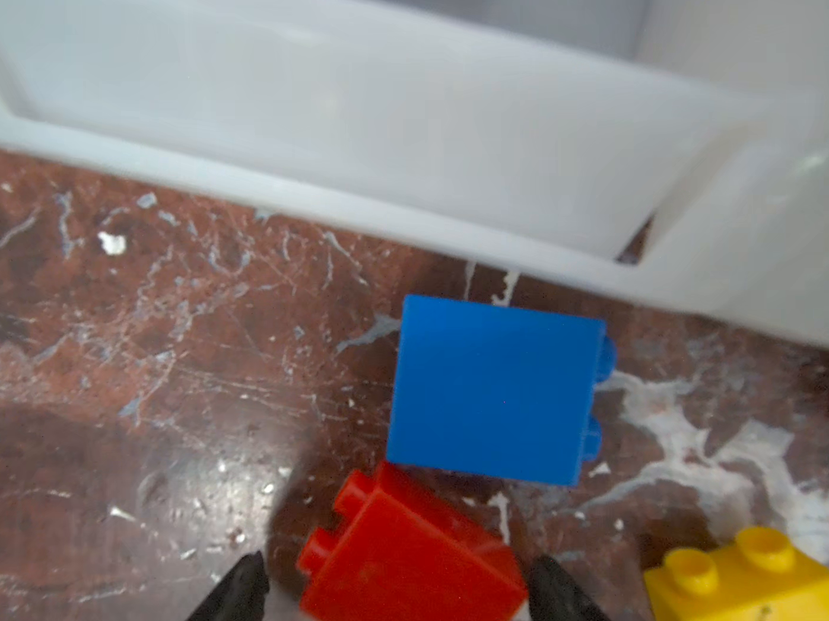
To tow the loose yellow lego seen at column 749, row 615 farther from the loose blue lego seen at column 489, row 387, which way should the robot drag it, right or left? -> Right.
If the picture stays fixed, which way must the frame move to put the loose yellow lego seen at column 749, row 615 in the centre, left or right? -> Right.
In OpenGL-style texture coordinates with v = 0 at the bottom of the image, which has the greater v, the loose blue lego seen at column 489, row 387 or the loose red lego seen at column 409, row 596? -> The loose blue lego.
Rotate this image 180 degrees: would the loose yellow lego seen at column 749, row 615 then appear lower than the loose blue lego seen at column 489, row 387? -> No.
